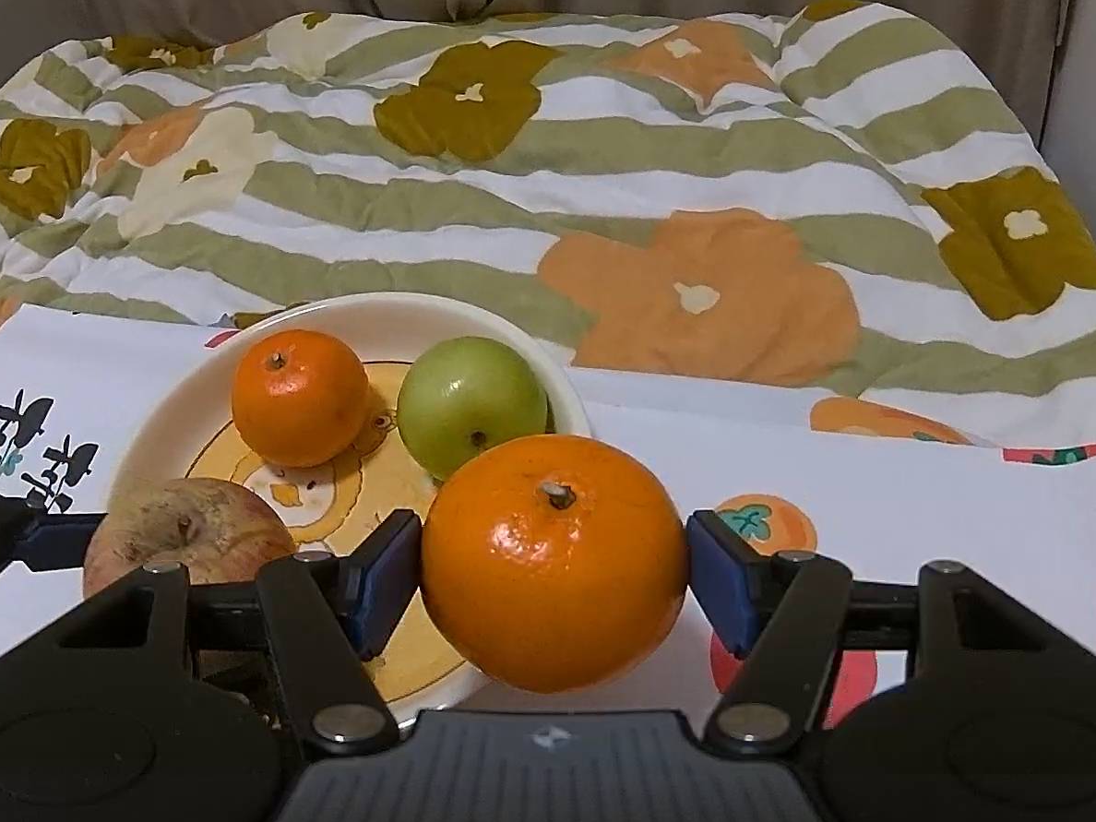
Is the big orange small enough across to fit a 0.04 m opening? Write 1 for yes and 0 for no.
0
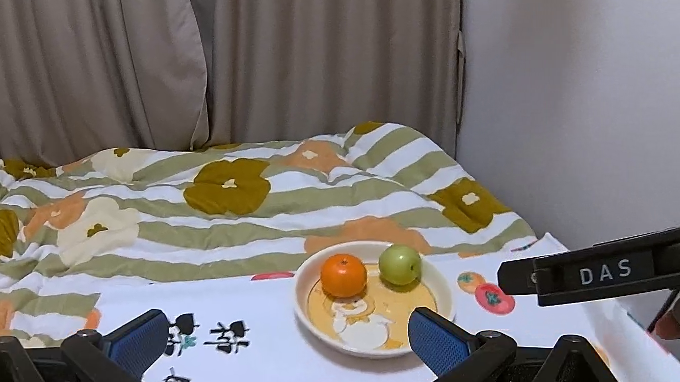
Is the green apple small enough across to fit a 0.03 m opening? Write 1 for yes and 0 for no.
0
